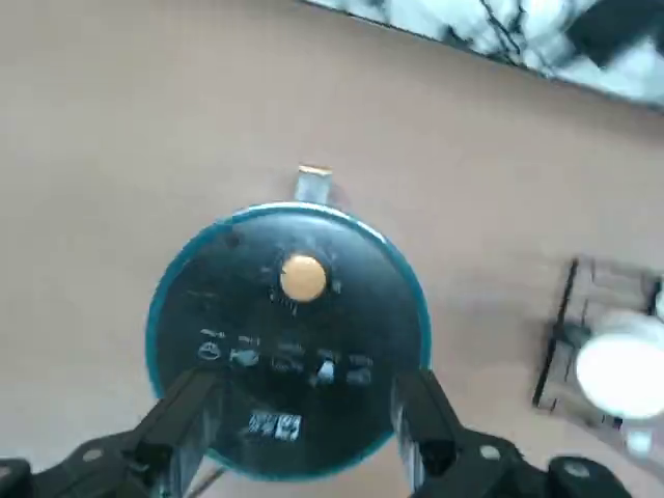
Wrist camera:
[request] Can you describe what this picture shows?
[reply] A robot gripper reaches toward a round teal appliance with a black top and an orange knob on a beige surface, with a dark wire rack holding something white off to the right.
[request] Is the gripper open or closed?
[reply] It is open
[request] In this picture, how far from the camera is the spot at (226, 39) (millimeters)? No need to be exact. Just the number.
[reply] 527
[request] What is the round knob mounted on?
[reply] The black top panel
[request] How far is the orange knob seen at (303, 278) from where the picture was taken (millimeters)? No need to be exact. Just the number.
[reply] 269
[request] Identify whichever of the fryer seen at (292, 332) and the spot at (71, 134) lies farther from the camera.
[reply] spot at (71, 134)
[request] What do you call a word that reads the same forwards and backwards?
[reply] It is called a palindrome.
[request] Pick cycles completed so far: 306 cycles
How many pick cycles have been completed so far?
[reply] So far, 306 cycles have been completed.
